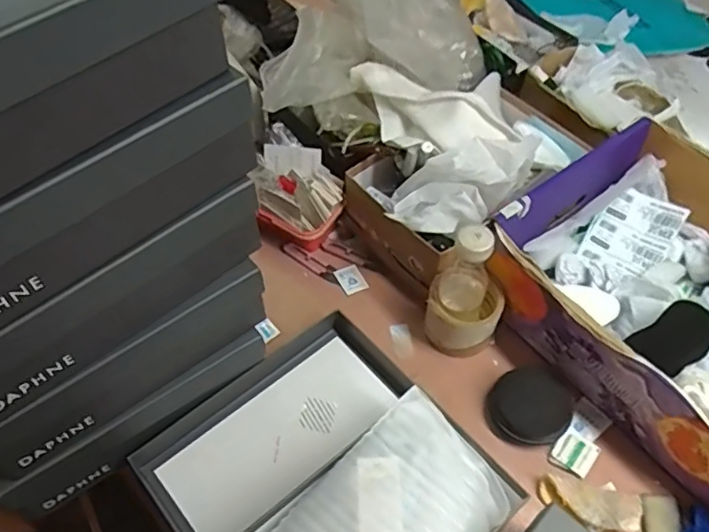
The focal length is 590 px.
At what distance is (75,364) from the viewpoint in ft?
1.69

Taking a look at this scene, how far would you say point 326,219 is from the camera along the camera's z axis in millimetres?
818

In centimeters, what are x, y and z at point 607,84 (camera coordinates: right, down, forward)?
(39.0, -27.8, 93.6)

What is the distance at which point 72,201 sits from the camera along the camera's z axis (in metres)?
0.42

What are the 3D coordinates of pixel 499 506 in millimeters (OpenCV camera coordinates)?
(141, 235, 564)

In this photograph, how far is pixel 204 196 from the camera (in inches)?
20.57

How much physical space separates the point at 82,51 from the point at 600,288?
0.63 meters

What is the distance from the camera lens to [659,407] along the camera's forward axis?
0.61 metres

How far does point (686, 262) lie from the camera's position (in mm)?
792

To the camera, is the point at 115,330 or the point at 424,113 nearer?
the point at 115,330

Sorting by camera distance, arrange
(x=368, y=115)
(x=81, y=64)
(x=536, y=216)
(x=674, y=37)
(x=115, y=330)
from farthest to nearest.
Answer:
(x=674, y=37)
(x=368, y=115)
(x=536, y=216)
(x=115, y=330)
(x=81, y=64)

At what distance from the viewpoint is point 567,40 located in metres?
1.01

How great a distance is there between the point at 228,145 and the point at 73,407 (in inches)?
11.17

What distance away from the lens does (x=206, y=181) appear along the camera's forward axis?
509 mm

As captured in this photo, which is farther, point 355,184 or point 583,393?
point 355,184

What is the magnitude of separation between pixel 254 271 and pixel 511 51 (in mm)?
680

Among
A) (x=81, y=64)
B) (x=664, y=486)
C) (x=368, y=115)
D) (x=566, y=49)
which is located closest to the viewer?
(x=81, y=64)

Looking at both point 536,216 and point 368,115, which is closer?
point 536,216

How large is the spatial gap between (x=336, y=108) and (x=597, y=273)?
406 millimetres

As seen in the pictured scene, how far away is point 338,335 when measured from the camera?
772 mm

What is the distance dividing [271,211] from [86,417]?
367mm

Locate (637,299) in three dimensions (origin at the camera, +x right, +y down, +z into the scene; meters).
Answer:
(0.346, 0.042, 0.722)

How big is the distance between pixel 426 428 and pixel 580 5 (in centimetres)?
102.1
